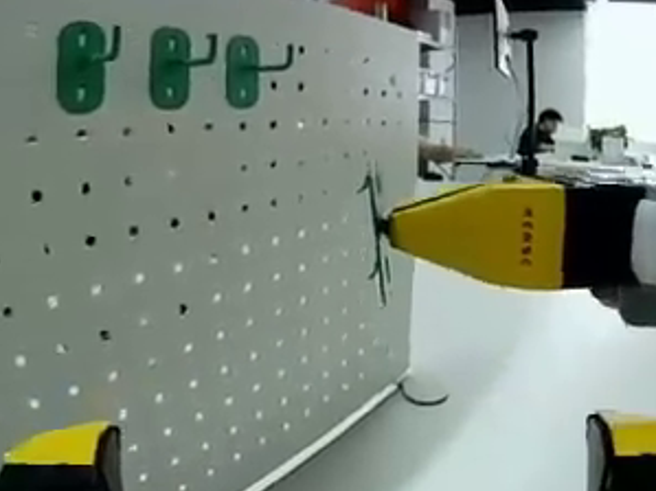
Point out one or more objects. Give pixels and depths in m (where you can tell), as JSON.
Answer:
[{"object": "white pegboard mounting plate", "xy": [38, 312], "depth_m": 0.193}, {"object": "loose green hook", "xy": [374, 237]}]

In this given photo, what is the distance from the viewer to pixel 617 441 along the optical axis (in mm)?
87

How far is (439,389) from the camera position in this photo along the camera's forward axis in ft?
1.592

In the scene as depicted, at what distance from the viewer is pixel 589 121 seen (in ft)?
15.124

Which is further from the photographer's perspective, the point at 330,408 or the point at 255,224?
the point at 330,408

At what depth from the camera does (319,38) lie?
0.308 metres

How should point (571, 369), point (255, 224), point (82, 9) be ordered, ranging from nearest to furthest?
point (82, 9) → point (255, 224) → point (571, 369)

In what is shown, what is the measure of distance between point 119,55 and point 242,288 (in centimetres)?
16.2

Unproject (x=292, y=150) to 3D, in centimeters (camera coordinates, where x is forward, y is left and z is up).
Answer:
(31.1, 2.4, 6.5)

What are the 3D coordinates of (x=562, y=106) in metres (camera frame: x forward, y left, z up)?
(4.755, -2.737, 1.595)

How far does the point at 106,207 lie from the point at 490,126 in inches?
210.29

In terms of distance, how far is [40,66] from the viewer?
171 mm

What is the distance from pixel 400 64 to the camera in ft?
1.300

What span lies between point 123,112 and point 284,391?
23.4cm

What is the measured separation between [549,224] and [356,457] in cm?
34.6

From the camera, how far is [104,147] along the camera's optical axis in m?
0.207

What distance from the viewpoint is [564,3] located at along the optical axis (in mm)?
4462

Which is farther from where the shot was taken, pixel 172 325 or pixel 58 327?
pixel 172 325
